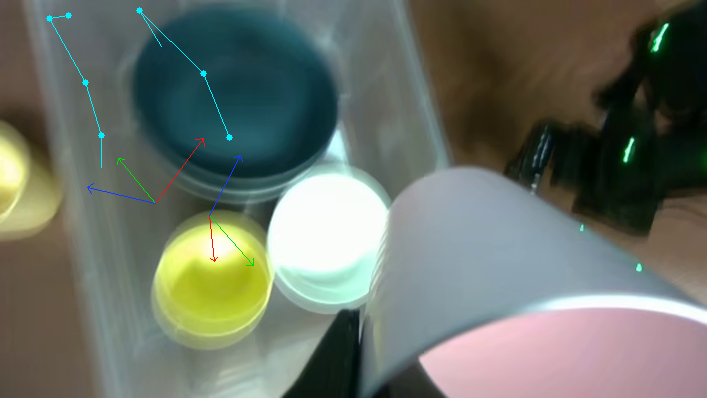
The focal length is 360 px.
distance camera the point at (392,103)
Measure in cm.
approximately 36.8 cm
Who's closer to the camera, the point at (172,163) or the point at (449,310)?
the point at (449,310)
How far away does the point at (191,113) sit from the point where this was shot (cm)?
approximately 32.7 cm
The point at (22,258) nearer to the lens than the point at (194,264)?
no
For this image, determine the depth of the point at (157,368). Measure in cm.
approximately 33.7 cm
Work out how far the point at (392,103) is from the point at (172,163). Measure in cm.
approximately 21.3 cm
